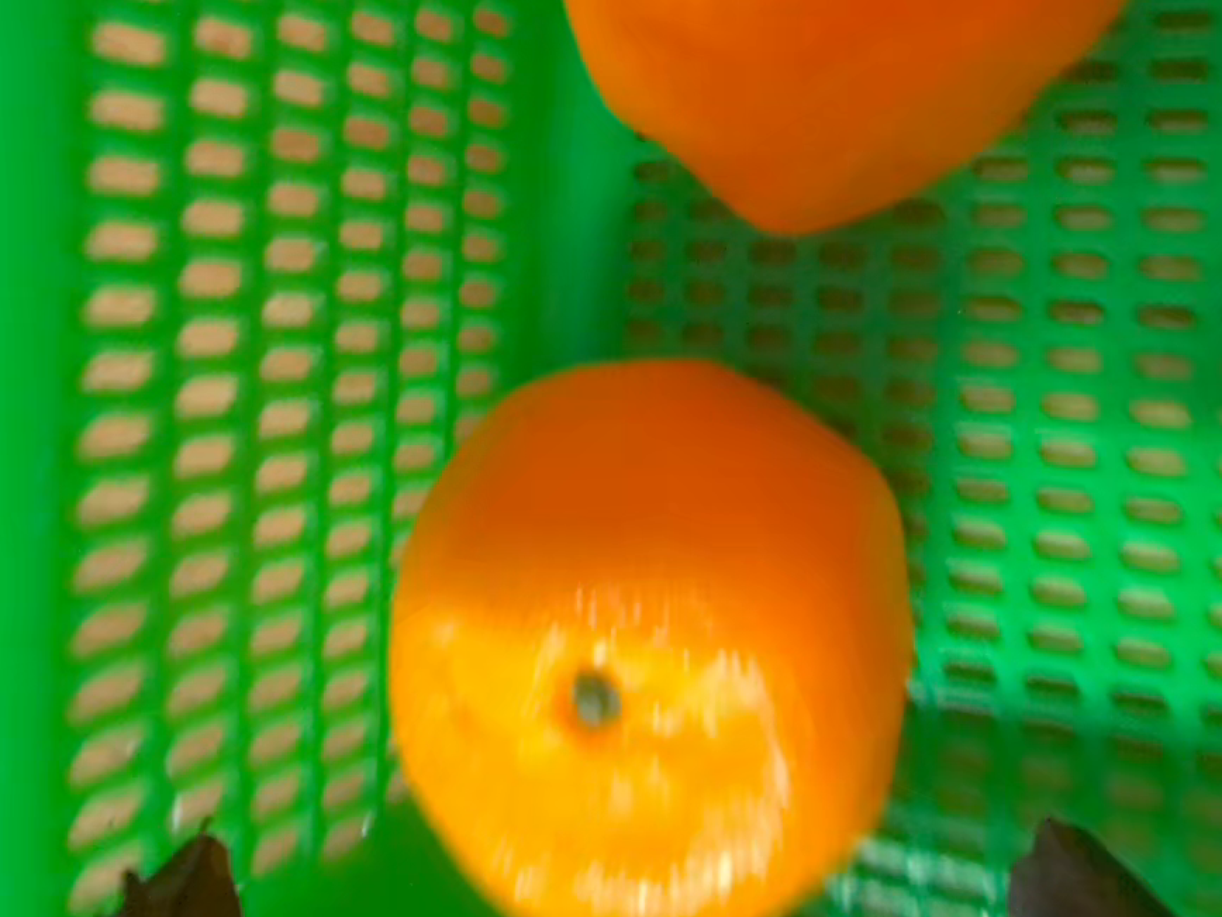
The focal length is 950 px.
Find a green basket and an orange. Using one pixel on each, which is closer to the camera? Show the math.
Green basket: pixel (1207, 362), depth ≈ 13.3 cm
Orange: pixel (653, 603), depth ≈ 11.0 cm
Compare the depths: 11.0 < 13.3
Answer: orange
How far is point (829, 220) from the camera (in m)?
0.128
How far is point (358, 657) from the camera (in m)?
0.144
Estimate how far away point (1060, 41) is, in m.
0.105
